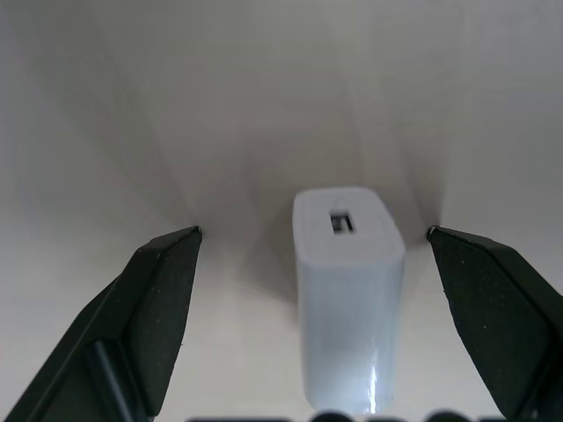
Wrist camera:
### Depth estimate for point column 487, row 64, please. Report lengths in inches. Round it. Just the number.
3

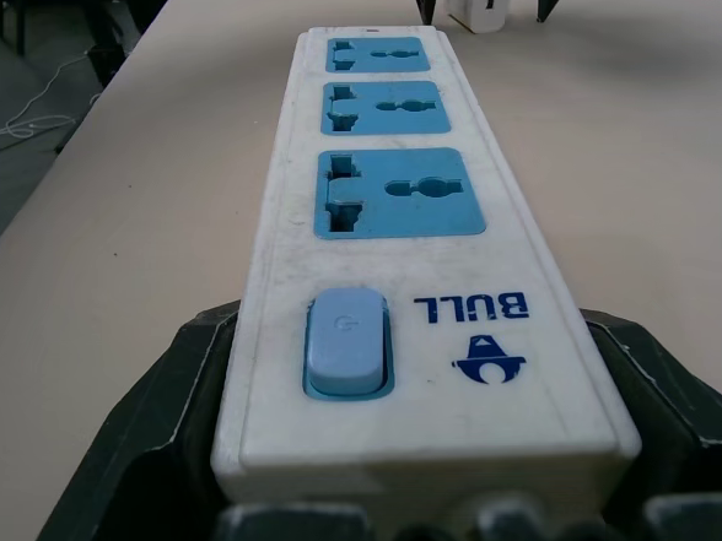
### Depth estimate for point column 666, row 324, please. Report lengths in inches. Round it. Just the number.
5

